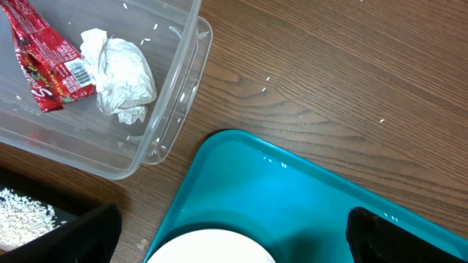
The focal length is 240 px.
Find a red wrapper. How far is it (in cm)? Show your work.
Location: (49, 58)
Edges: (18, 60), (64, 39)
Size in pixels = sqrt((64 - 18)^2 + (60 - 39)^2) = 51 px
Physical size: about 5.2 cm
Distance = focal length * physical size / size in pixels = 240 * 5.2 / 51 = 24.5 cm
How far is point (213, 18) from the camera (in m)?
0.299
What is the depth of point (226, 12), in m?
0.300
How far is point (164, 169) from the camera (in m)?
0.303
